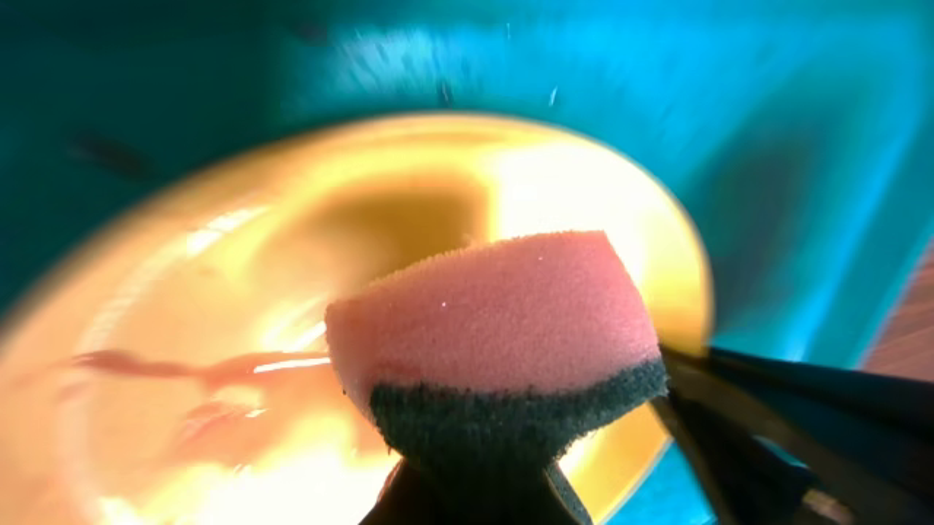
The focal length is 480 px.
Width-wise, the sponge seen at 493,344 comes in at 0.05 meters.
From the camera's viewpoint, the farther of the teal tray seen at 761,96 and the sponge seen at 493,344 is the teal tray.
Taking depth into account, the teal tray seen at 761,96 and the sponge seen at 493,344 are 0.12 meters apart.
